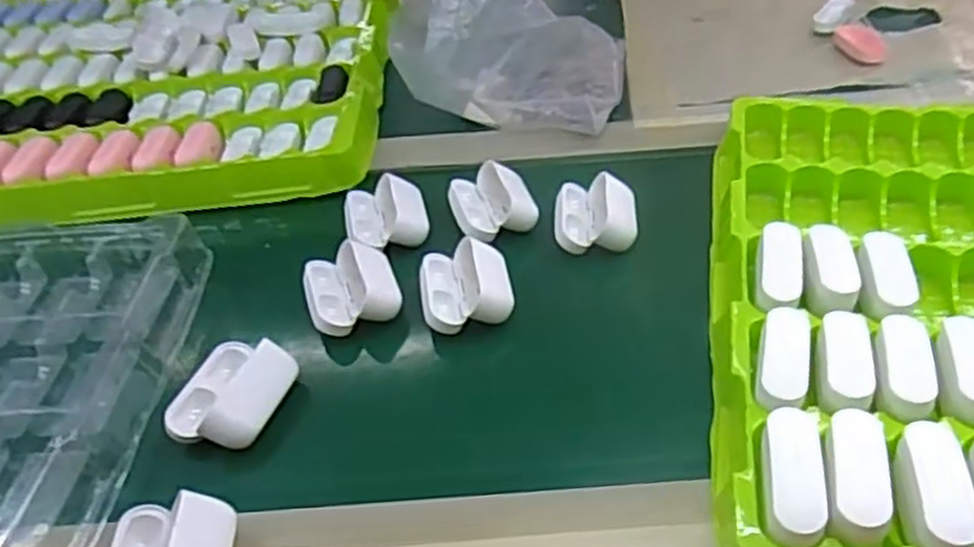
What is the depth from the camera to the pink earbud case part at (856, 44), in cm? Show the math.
Edge pixels: (834, 44), (885, 44)
True size across the view ~ 4.5 cm
Apparent size = 885 - 834 = 51 px
Focal length ~ 780 px
Depth = focal length * true size / apparent size = 780 * 4.5 / 51 = 68.8 cm
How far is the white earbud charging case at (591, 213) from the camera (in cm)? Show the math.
Edge pixels: (553, 213), (637, 213)
True size across the view ~ 5.6 cm
Apparent size = 637 - 553 = 84 px
Depth = focal length * true size / apparent size = 780 * 5.6 / 84 = 52.0 cm
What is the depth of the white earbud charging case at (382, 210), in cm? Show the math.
Edge pixels: (344, 213), (427, 214)
True size across the view ~ 5.7 cm
Apparent size = sqrt((427 - 344)**2 + (214 - 213)**2) = 83 px
Depth = focal length * true size / apparent size = 780 * 5.7 / 83 = 53.6 cm
